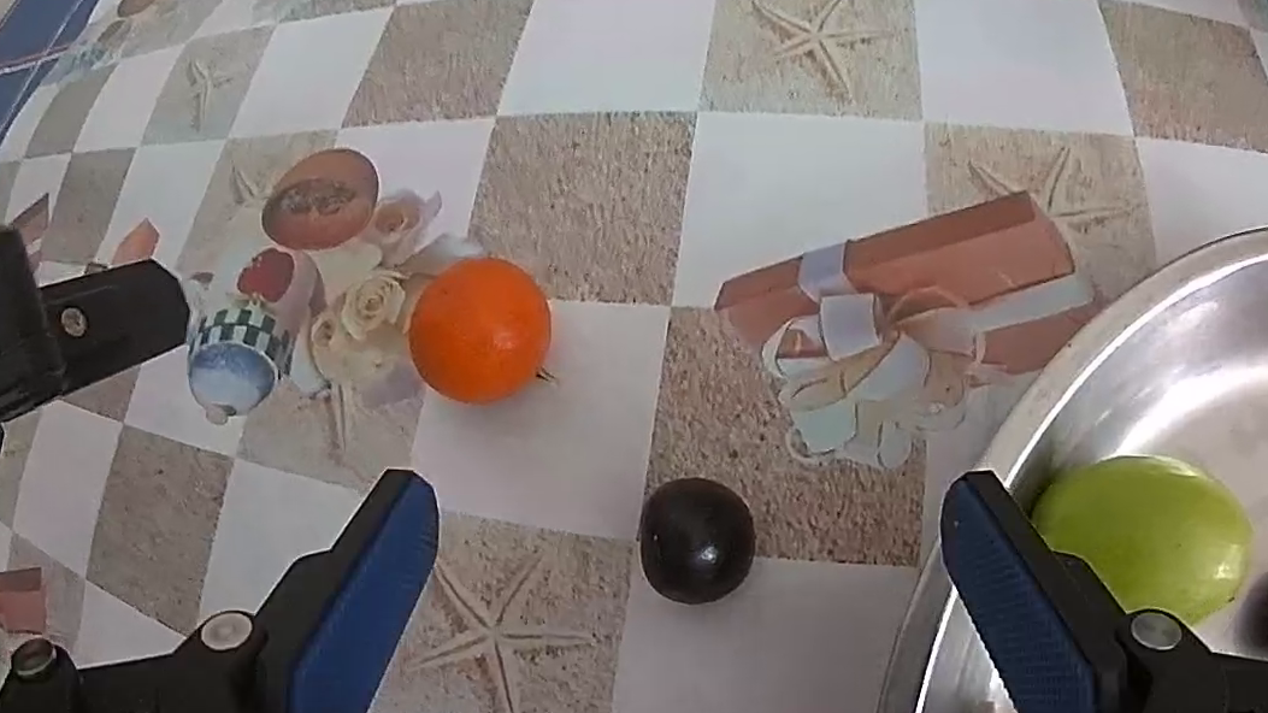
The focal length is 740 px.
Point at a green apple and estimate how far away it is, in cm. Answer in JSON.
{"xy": [1153, 534], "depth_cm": 11.4}
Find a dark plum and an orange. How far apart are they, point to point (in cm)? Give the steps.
Dark plum: pixel (697, 542), depth: about 14.0 cm
Orange: pixel (481, 329), depth: about 16.7 cm
Offset across the image: about 6.4 cm
Depth offset = 16.7 - 14.0 = 2.7 cm
Straight-line distance = sqrt(offset across the image^2 + depth offset^2) = sqrt(6.4^2 + 2.7^2) = 6.9 cm
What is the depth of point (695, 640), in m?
0.15
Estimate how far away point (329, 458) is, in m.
0.19
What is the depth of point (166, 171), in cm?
25.9
